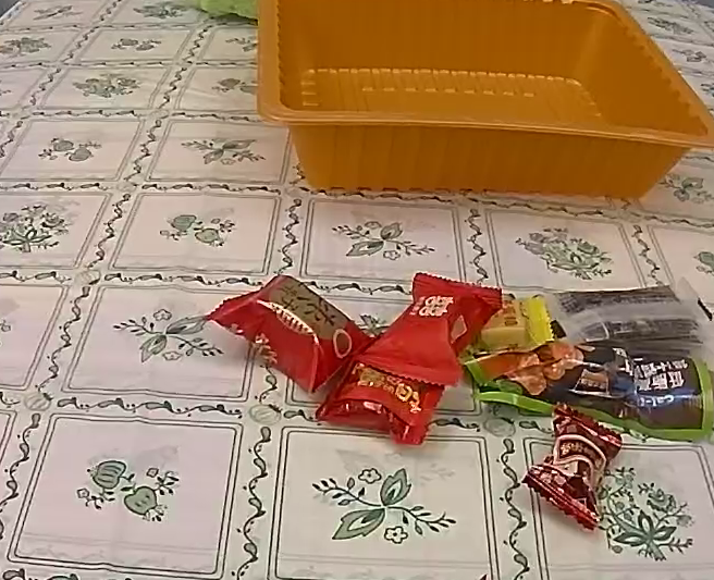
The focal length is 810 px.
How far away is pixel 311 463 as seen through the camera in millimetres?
322

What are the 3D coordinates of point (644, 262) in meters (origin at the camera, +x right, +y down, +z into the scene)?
(0.164, -0.019, 0.447)

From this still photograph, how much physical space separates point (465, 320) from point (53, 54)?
0.451 meters

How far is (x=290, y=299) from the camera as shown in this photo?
35.0cm

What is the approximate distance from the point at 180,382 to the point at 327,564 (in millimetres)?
112

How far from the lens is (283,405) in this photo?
34.6 cm

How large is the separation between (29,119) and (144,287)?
221 mm

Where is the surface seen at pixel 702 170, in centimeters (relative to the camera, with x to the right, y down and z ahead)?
(24.3, -9.2, 54.0)

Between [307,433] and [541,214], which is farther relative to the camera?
[541,214]

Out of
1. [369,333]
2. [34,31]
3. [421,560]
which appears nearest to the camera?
[421,560]

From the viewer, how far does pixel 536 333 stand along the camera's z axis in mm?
374

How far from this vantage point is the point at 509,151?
17.90 inches

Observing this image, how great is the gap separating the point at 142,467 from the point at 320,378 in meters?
0.083

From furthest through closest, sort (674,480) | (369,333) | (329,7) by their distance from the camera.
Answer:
(329,7) → (369,333) → (674,480)

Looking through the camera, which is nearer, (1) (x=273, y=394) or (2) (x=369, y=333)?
(1) (x=273, y=394)

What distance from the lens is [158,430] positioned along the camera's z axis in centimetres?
33.1

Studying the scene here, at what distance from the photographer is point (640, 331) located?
36.7 cm

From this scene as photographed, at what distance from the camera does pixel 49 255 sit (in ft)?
1.387

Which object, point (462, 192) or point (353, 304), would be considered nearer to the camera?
point (353, 304)

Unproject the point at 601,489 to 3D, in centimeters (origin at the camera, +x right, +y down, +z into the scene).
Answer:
(10.1, 8.1, 31.8)

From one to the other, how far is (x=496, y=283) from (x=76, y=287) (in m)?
0.217

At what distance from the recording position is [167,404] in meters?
0.343

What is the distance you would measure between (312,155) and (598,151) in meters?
0.163
